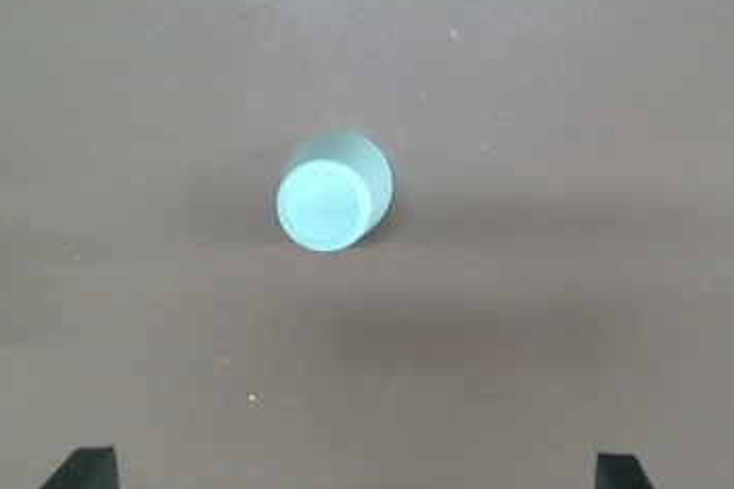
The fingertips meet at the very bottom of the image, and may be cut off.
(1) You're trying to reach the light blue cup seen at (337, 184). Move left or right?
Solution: left
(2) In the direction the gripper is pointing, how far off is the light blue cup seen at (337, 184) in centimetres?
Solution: 31.9
